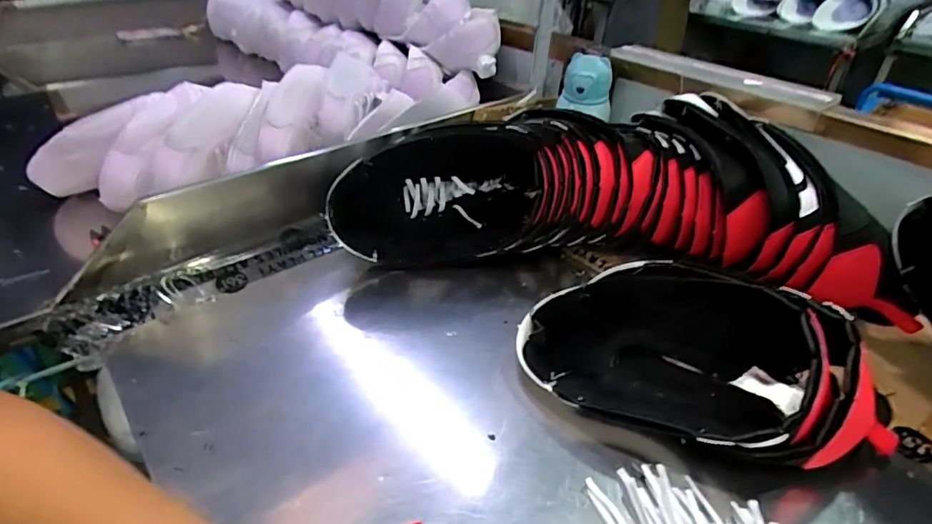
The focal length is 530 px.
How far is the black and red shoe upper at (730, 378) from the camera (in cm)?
47.1
